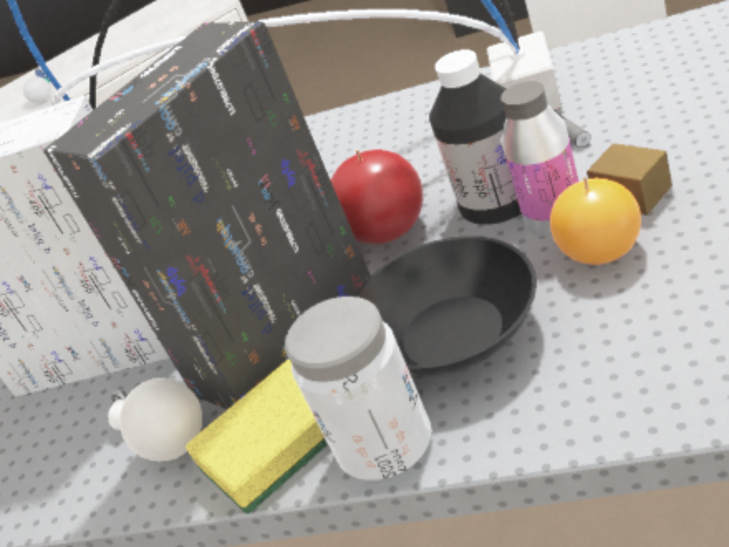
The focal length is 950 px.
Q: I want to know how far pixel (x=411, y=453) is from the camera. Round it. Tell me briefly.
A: Pixel (x=411, y=453) is at a depth of 58 centimeters.
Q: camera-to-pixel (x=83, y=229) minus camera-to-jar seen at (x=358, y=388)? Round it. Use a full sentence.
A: From the viewpoint, pixel (x=83, y=229) is farther than the jar seen at (x=358, y=388) by approximately 14 centimeters.
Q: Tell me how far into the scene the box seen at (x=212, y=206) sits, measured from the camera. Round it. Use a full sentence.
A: The box seen at (x=212, y=206) lies at roughly 61 centimeters from the camera.
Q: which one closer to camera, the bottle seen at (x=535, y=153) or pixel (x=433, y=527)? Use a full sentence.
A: Between the bottle seen at (x=535, y=153) and pixel (x=433, y=527), the one that comes first in depth is the bottle seen at (x=535, y=153).
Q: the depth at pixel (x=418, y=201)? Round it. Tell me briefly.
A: Looking through the camera, pixel (x=418, y=201) is about 75 centimeters away.
